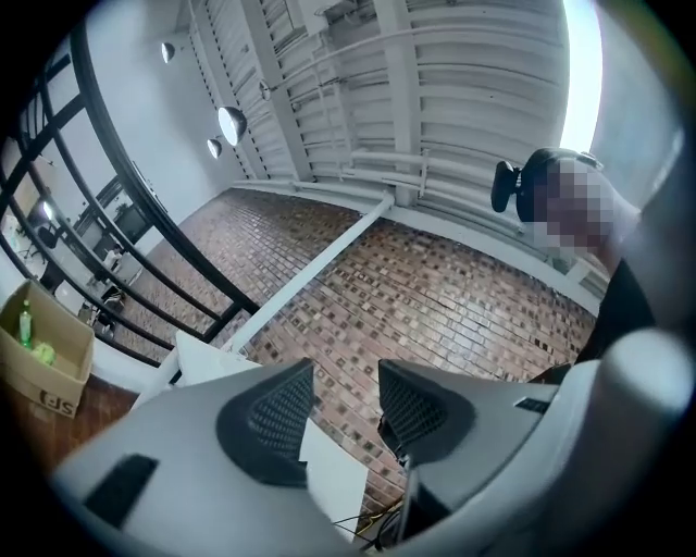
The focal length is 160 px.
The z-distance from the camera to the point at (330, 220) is 184.9 centimeters.
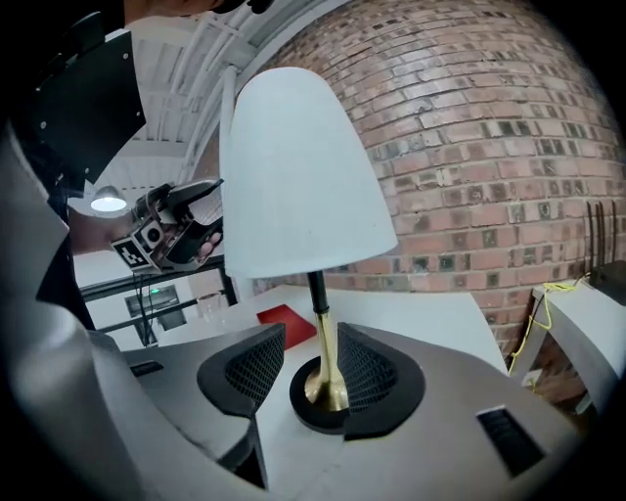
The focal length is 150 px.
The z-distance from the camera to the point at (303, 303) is 53.1 centimeters.
